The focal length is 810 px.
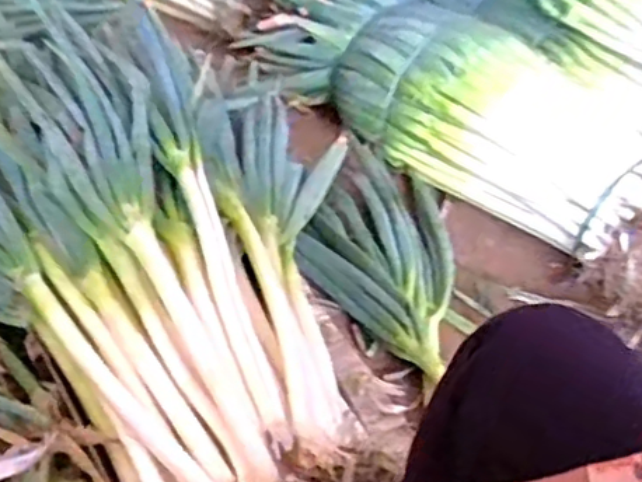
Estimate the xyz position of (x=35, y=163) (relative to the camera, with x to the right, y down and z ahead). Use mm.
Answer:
(-338, -92, 958)

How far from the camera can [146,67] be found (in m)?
1.076

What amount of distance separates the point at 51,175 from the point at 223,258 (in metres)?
0.223

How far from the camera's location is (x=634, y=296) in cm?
118.6

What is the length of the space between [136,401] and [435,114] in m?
0.773

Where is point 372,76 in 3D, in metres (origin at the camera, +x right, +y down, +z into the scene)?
(0.088, -0.284, 1.420)

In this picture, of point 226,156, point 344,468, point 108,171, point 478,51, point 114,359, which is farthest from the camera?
point 478,51

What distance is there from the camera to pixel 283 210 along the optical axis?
3.792 feet

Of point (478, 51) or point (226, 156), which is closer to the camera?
point (226, 156)

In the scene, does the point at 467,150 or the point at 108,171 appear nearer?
the point at 108,171

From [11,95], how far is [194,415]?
1.648ft

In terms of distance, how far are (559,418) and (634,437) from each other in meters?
0.054

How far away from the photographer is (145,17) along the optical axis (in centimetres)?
118.2

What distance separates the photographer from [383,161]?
4.730ft

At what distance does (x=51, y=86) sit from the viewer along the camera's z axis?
1015 millimetres

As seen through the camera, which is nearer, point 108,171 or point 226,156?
point 108,171

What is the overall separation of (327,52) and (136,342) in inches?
31.28

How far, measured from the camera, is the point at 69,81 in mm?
1015

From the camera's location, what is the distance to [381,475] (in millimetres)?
794

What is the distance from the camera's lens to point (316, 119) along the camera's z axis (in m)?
1.583

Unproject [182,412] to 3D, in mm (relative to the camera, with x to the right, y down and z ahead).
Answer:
(-139, 172, 797)

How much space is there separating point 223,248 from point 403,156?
0.565m

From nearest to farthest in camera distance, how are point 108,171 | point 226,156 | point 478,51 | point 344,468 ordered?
point 344,468 → point 108,171 → point 226,156 → point 478,51
